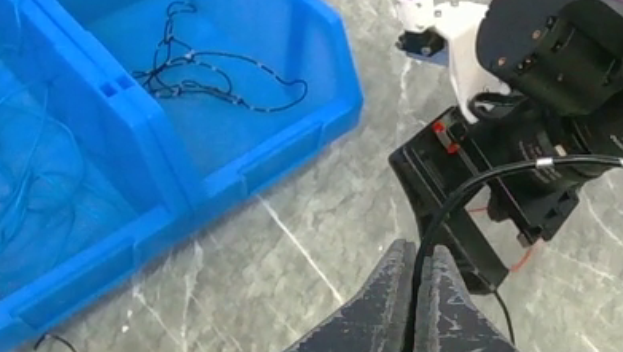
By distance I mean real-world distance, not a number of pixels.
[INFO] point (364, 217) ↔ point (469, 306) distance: 42.9 cm
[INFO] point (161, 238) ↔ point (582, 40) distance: 29.3 cm
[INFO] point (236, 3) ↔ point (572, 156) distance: 32.9 cm
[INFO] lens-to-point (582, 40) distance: 28.2 cm
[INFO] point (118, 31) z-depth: 61.0 cm
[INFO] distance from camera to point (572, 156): 33.9 cm
